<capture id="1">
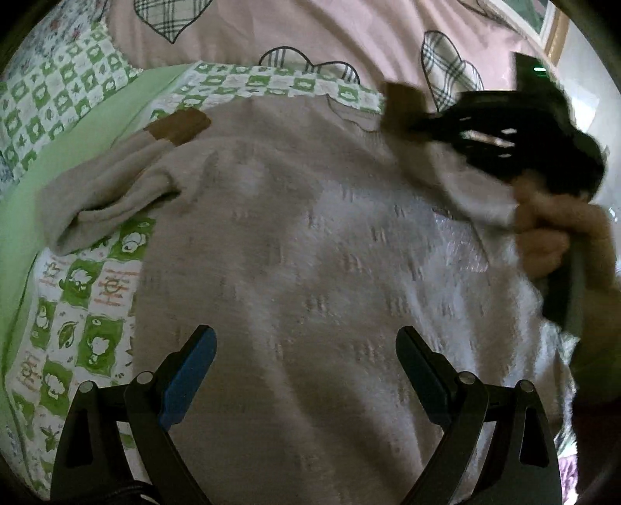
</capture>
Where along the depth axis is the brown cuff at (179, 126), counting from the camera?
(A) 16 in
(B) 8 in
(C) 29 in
(B) 8 in
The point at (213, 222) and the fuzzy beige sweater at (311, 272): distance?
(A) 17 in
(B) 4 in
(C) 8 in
(B) 4 in
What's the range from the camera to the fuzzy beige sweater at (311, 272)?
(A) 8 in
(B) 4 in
(A) 8 in
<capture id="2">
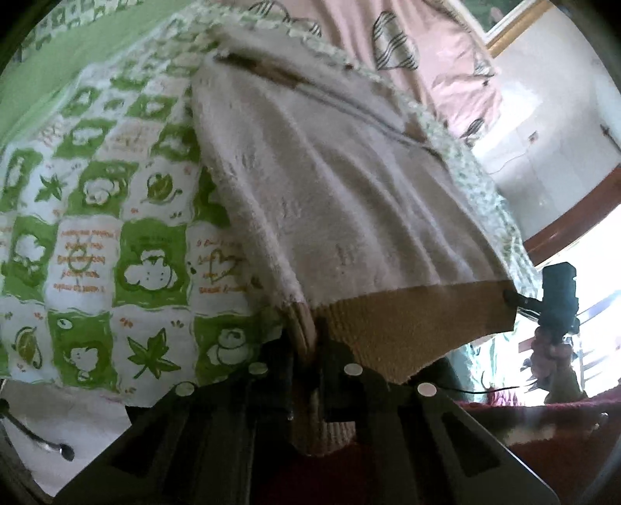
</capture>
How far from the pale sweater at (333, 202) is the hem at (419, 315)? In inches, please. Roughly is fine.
5 in
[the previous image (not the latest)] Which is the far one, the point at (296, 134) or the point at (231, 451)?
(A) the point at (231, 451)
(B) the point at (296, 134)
(B) the point at (296, 134)
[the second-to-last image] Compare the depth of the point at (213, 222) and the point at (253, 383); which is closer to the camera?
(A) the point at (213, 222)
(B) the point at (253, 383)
(B) the point at (253, 383)
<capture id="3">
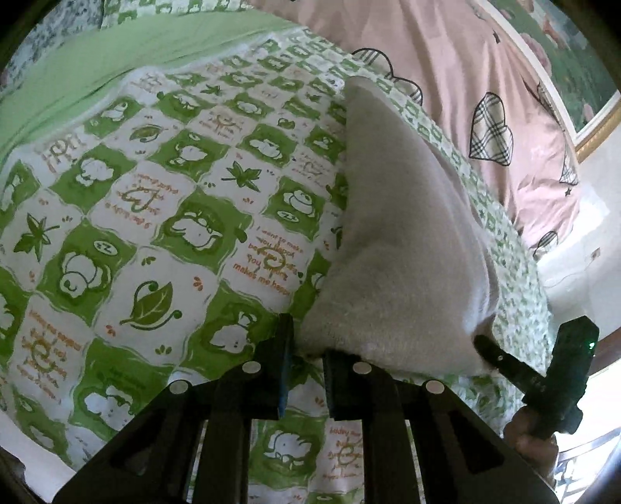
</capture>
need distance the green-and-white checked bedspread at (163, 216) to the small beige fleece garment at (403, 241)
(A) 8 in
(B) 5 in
(B) 5 in
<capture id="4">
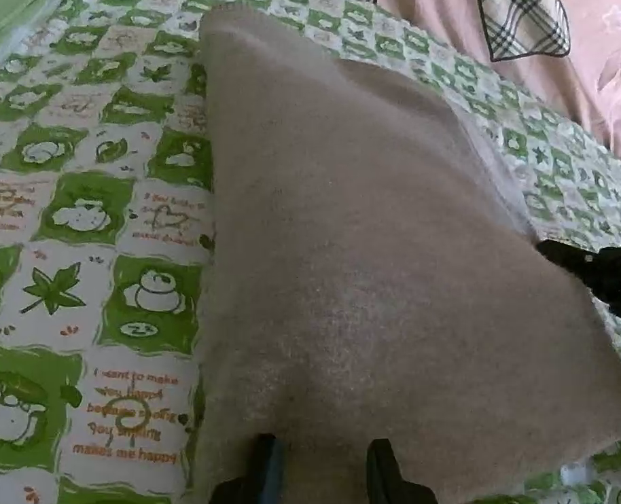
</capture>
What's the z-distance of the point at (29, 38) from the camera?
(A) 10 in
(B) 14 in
(A) 10 in
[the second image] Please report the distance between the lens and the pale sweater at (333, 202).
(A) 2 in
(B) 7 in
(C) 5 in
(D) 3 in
(B) 7 in
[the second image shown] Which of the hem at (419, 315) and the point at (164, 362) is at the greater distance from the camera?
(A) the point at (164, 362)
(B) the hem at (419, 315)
(B) the hem at (419, 315)
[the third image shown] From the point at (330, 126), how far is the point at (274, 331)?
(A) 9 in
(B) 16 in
(A) 9 in
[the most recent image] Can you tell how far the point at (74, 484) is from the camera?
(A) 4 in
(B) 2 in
(A) 4 in
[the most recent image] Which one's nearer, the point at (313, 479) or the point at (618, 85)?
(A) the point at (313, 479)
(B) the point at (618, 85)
(A) the point at (313, 479)
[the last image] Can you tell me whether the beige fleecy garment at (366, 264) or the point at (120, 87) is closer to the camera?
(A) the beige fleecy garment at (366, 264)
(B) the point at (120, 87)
(A) the beige fleecy garment at (366, 264)
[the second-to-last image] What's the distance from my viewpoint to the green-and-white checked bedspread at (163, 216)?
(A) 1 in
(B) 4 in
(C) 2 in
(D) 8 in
(B) 4 in
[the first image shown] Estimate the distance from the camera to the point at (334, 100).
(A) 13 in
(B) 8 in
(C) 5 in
(A) 13 in
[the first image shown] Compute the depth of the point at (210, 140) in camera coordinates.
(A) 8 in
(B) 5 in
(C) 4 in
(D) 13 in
(A) 8 in
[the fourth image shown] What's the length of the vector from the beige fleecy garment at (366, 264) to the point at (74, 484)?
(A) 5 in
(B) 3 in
(A) 5 in
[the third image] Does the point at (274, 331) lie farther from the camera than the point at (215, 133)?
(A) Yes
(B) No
(B) No
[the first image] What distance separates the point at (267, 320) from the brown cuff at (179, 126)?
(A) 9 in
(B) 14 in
(A) 9 in
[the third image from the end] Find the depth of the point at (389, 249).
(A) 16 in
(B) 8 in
(B) 8 in
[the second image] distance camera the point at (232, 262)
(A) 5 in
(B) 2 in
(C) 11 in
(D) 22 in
(A) 5 in
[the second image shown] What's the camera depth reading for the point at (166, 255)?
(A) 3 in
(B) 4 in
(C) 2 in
(B) 4 in
